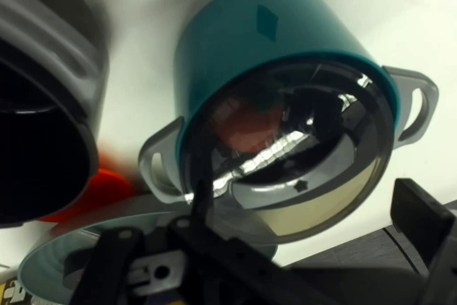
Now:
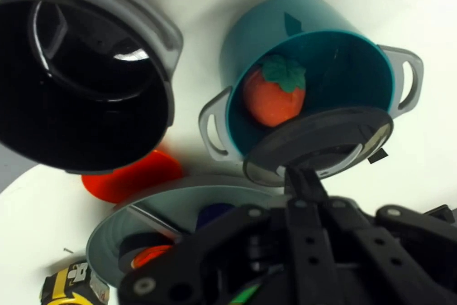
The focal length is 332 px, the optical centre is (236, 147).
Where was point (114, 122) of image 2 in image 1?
[31, 144]
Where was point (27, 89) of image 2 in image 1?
out of view
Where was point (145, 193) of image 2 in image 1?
[85, 220]
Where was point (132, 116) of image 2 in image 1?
[56, 137]
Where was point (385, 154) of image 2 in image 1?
hidden
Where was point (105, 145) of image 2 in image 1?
[14, 182]
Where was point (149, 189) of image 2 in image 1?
[90, 214]
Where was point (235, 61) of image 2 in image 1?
[190, 77]
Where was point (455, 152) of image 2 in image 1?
[441, 158]
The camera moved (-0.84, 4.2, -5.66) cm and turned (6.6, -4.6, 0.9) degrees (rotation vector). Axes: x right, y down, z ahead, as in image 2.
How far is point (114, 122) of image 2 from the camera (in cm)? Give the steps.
In image 1: (31, 144)
Lens distortion: small
Without the rotation = (31, 144) rotated by (-6.6, 4.6, -0.9) degrees = (65, 185)
Disparity in y = 185 - 122 = 63 px
Pixels from centre = 185 - 147 = 38 px
Depth = (focal length × move down - pixels from centre × move ahead) / disparity = (332 × 4.2 - 38 × (-5.66)) / 63 = (1394.4 - (-215.08)) / 63 = 1609.48 / 63 = 25.5 cm
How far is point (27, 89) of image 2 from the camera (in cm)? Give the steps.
In image 1: out of view, so can't triangulate
Estimated depth ≈ 22.9 cm
